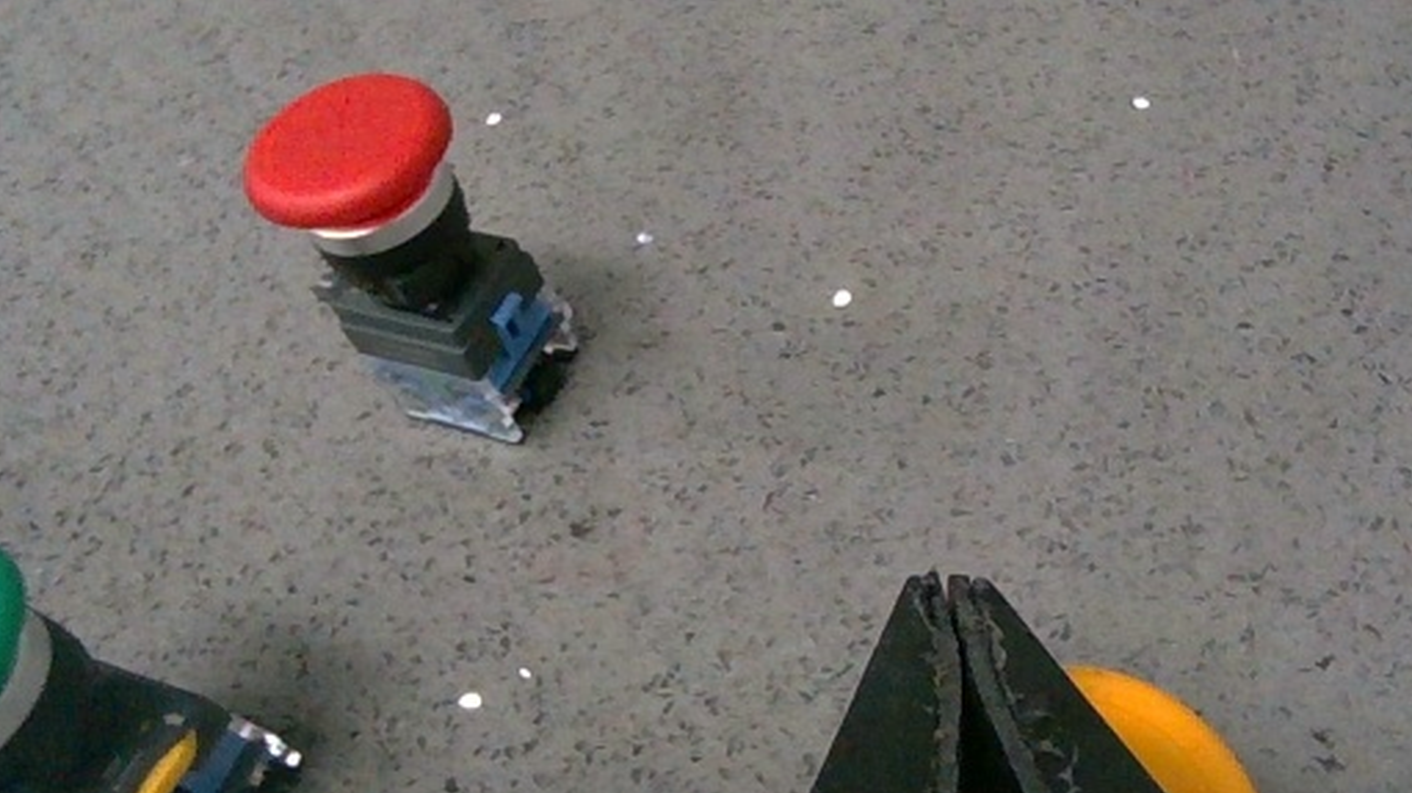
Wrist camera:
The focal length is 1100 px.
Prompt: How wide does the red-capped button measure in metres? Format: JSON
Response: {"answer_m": 0.037}

